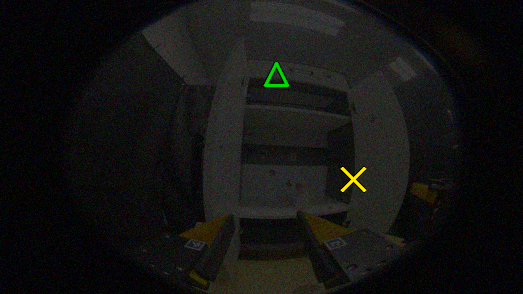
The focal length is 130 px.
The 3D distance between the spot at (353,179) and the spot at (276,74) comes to 63.3 centimeters.
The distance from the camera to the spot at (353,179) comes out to 45.8 centimeters.
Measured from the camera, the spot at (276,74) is 50.3 centimeters away.
